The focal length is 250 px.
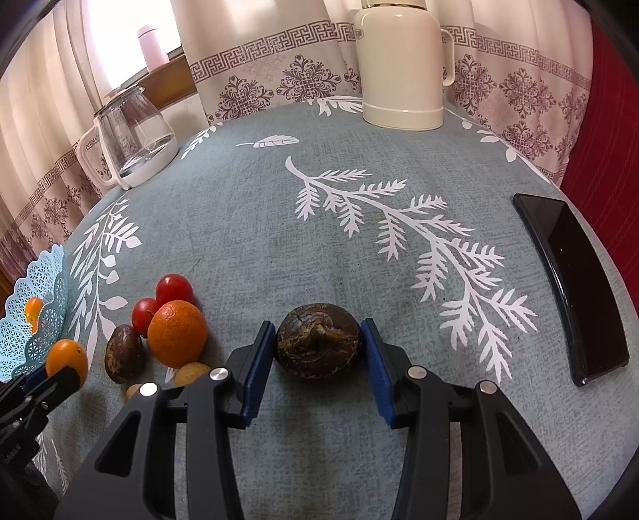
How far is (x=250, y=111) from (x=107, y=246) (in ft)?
1.426

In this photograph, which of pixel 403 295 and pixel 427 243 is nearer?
pixel 403 295

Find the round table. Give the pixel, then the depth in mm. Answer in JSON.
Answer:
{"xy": [399, 168], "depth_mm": 214}

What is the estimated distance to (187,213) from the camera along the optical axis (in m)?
0.233

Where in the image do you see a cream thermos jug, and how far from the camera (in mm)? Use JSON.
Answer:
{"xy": [403, 64], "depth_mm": 217}

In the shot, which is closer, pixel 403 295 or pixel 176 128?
pixel 403 295

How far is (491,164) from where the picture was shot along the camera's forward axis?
200 millimetres

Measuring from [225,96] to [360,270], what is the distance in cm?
52.7

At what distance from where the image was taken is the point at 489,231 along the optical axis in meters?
0.149

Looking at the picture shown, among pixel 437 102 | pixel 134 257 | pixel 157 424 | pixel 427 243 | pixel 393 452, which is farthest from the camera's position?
pixel 437 102

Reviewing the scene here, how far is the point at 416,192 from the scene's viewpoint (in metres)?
0.187

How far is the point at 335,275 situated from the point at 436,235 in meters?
0.076

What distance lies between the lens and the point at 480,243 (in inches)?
5.68

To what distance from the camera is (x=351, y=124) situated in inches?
12.29

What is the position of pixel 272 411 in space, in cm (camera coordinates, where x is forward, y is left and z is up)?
(10.4, 2.2, -7.3)

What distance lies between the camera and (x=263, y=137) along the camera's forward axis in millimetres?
327

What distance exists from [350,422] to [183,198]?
0.285m

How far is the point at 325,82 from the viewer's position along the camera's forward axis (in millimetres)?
429

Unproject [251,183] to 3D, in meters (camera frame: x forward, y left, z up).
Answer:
(0.240, 0.068, 0.083)

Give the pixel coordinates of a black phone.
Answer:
[571,280]
